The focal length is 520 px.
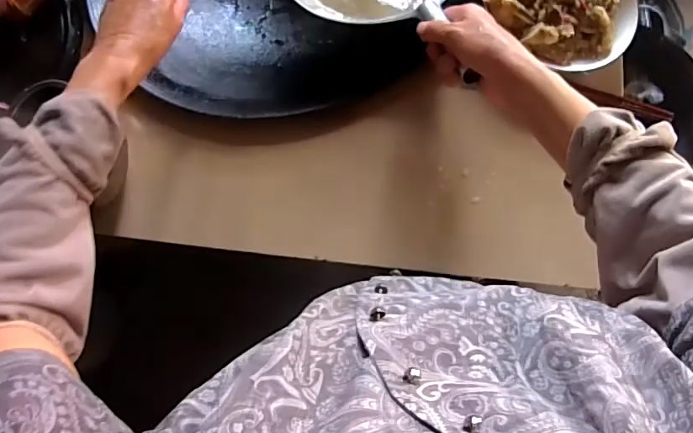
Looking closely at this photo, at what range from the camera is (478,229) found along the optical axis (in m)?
0.547

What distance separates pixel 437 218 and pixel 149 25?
347 millimetres

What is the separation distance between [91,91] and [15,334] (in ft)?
0.588

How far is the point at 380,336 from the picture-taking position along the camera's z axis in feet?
0.923

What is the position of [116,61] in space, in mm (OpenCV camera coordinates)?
(-172, -119, 352)

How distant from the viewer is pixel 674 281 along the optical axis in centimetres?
28.8

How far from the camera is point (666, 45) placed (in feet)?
2.781

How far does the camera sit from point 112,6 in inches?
14.67

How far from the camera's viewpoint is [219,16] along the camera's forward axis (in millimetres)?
705

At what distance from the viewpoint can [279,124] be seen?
1.876 ft

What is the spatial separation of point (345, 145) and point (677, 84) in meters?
0.734

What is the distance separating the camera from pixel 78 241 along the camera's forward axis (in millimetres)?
328

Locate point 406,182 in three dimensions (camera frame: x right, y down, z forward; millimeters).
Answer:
(64, -36, 553)

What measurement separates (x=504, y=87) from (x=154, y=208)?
41.5cm

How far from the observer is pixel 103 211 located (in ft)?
1.976

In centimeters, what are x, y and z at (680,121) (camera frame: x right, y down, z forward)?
(65.3, -19.4, 85.2)
